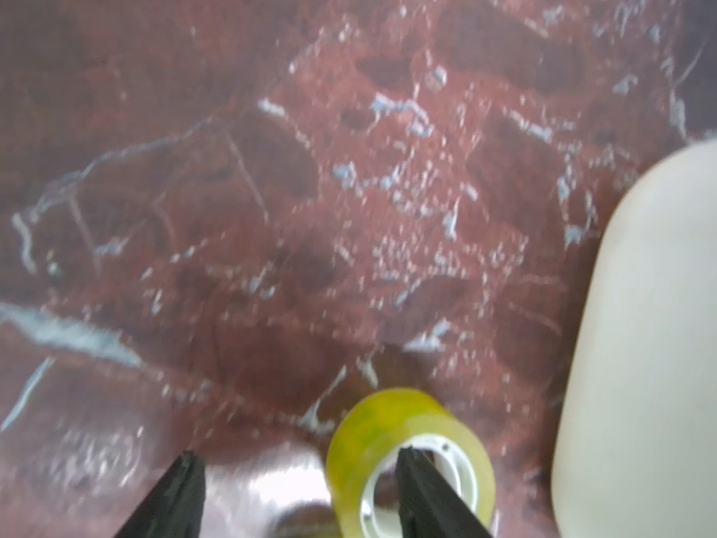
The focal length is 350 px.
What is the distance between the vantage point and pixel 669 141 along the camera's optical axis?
0.143 metres

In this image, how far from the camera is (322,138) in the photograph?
10.2 centimetres

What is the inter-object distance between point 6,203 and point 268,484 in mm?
103

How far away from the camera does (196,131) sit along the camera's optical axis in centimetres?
9.0

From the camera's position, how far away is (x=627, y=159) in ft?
0.451

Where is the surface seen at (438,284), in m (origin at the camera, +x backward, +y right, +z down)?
(-0.118, 0.024, 0.005)

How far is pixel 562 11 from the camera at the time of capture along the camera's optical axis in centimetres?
12.4

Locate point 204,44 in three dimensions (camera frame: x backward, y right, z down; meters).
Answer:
(-0.089, -0.042, -0.057)

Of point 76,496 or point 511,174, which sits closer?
point 76,496

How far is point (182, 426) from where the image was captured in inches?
3.77

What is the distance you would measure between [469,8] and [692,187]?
2.99 inches

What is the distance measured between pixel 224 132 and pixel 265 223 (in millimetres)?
26

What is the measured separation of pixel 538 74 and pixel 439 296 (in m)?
0.073

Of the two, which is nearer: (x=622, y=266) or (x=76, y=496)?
(x=76, y=496)

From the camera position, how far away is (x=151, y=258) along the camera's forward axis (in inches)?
3.51

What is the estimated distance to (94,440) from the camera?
88 millimetres

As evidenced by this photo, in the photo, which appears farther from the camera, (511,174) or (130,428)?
(511,174)

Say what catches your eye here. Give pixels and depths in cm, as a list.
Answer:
- tilted roll (385, 419): 10.5 cm
